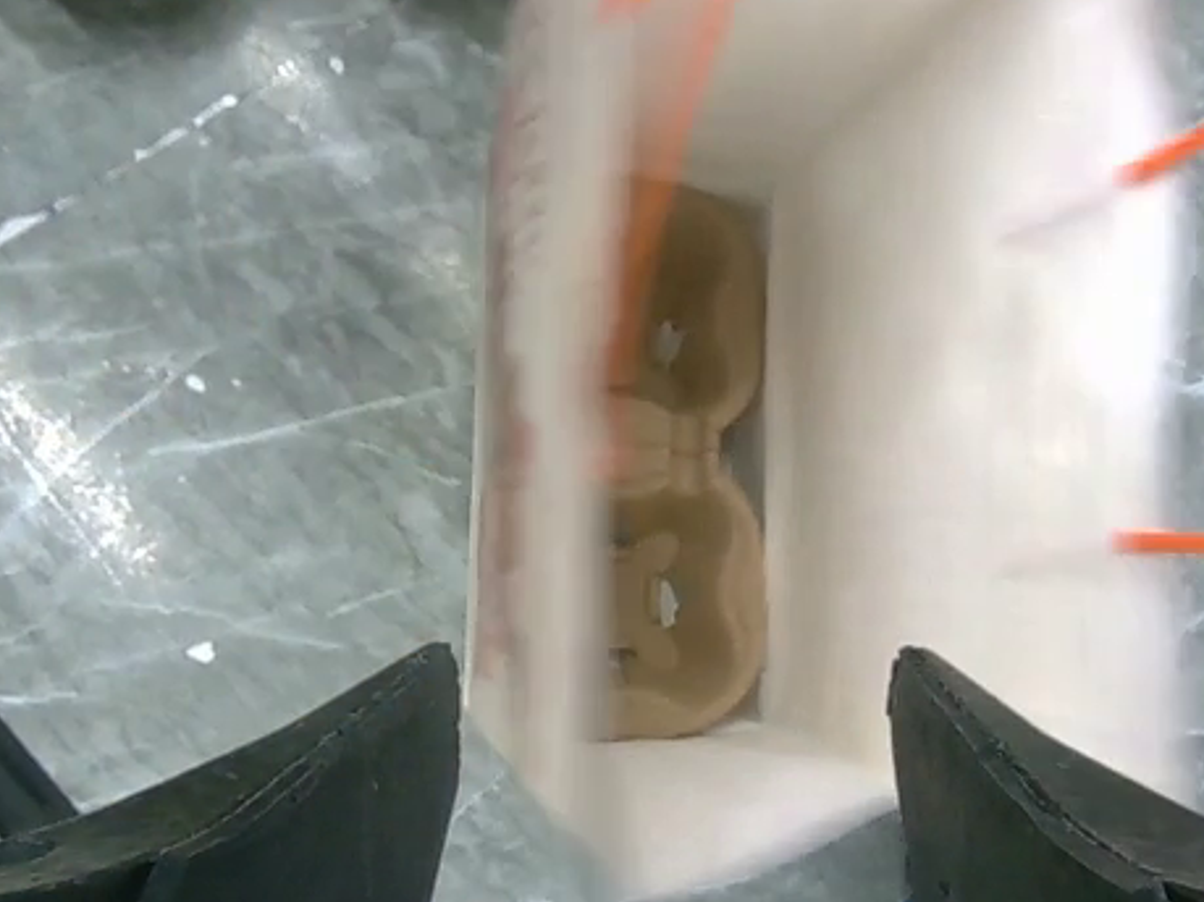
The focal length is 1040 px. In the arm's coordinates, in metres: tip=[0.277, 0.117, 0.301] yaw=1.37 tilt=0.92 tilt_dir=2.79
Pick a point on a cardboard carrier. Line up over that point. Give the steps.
Cardboard carrier: pixel (706, 271)
Going straight down, the gripper lands at: (568, 606)
Offset right in the image ≈ 0.054 m
Offset up in the image ≈ 0.137 m
Image right, in the arm's axes = (cos(yaw), sin(yaw)) = (cos(1.37), sin(1.37)) = (0.199, 0.980)
Image up, in the arm's axes = (-sin(yaw), cos(yaw)) = (-0.980, 0.199)
Move = offset right × image right + offset up × image up = 0.054 × (0.199, 0.980) + 0.137 × (-0.980, 0.199) = (-0.124, 0.080) m
Target = tip + move = (0.277, 0.117) + (-0.124, 0.080) = (0.153, 0.197) m
Length of the move = √((-0.124)² + 0.080²) = 0.148 m
Lined up before moving (within 0.02 m)? 0.148 ≥ 0.02, so no
